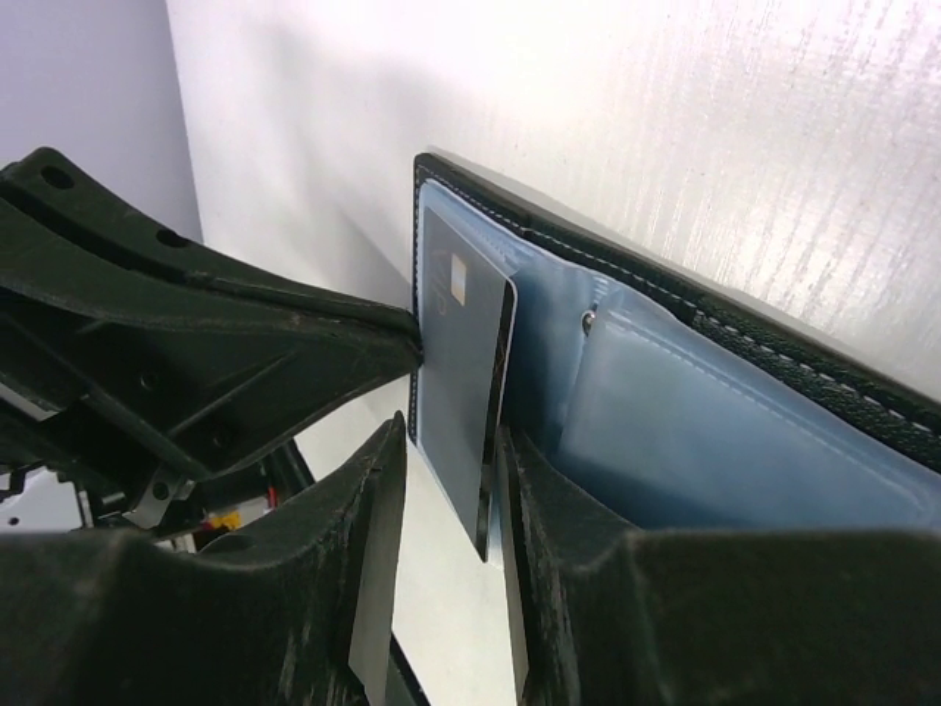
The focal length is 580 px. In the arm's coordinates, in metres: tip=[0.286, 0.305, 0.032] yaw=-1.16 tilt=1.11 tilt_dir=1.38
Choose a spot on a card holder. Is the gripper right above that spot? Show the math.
Card holder: pixel (671, 427)
Spot straight below the gripper: (472, 426)
Error right in the picture ≈ 0.062 m
Error up in the picture ≈ 0.025 m
Picture right, in the arm's axes = (cos(yaw), sin(yaw)) = (cos(-1.16), sin(-1.16)) = (0.399, -0.917)
Picture up, in the arm's axes = (-sin(yaw), cos(yaw)) = (0.917, 0.399)
Move = error right · picture right + error up · picture up = 0.062 · (0.399, -0.917) + 0.025 · (0.917, 0.399) = (0.048, -0.047) m
Goal = tip + move = (0.286, 0.305) + (0.048, -0.047) = (0.334, 0.258) m
Distance to move = √(0.048² + (-0.047)²) = 0.067 m
Lined up (within 0.02 m)? 0.067 ≥ 0.02, so no
